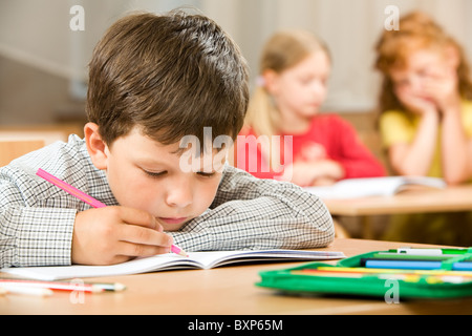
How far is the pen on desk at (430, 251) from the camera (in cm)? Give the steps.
Edge pixels: (389, 251), (471, 251)
Real size ≈ 7.8 cm
Size in the image = 471 - 389 = 82 px
Focal length ≈ 1140 px
Depth = focal length * real size / size in the image = 1140 * 7.8 / 82 = 108.4 cm
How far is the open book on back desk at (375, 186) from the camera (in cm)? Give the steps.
Edge pixels: (310, 192), (444, 181)
Real size ≈ 31.4 cm
Size in the image = sqrt((444 - 310)^2 + (192 - 181)^2) = 134 px
Depth = focal length * real size / size in the image = 1140 * 31.4 / 134 = 267.1 cm
